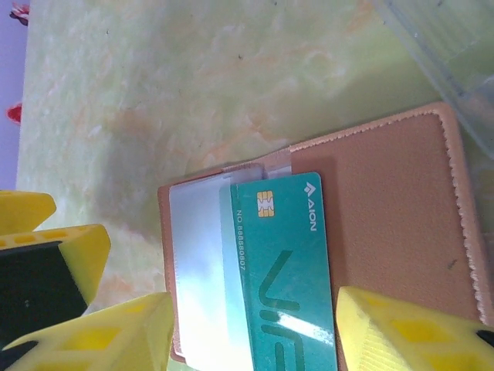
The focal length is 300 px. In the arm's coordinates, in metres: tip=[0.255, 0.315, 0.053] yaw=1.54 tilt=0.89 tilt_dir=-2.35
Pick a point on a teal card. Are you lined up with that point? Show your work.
Teal card: pixel (279, 212)
Going straight down, the gripper lands at: (309, 286)
Offset right in the picture ≈ -0.012 m
Offset up in the picture ≈ 0.029 m
Picture right, in the arm's axes = (cos(yaw), sin(yaw)) = (cos(1.54), sin(1.54)) = (0.031, 1.000)
Picture up, in the arm's axes = (-sin(yaw), cos(yaw)) = (-1.000, 0.031)
Move = offset right · picture right + offset up · picture up = -0.012 · (0.031, 1.000) + 0.029 · (-1.000, 0.031) = (-0.029, -0.011) m
Target = tip + move = (0.255, 0.315) + (-0.029, -0.011) = (0.226, 0.304) m
Length of the move = √((-0.029)² + (-0.011)²) = 0.031 m
Lined up (within 0.02 m)? 0.031 ≥ 0.02, so no
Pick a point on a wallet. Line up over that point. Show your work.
Wallet: pixel (405, 241)
Going straight down, the gripper lands at: (309, 286)
Offset right in the picture ≈ 0.034 m
Offset up in the picture ≈ 0.017 m
Picture right, in the arm's axes = (cos(yaw), sin(yaw)) = (cos(1.54), sin(1.54)) = (0.031, 1.000)
Picture up, in the arm's axes = (-sin(yaw), cos(yaw)) = (-1.000, 0.031)
Move = offset right · picture right + offset up · picture up = 0.034 · (0.031, 1.000) + 0.017 · (-1.000, 0.031) = (-0.016, 0.035) m
Target = tip + move = (0.255, 0.315) + (-0.016, 0.035) = (0.239, 0.350) m
Length of the move = √((-0.016)² + 0.035²) = 0.038 m
Lined up before moving (within 0.02 m)? 0.038 ≥ 0.02, so no
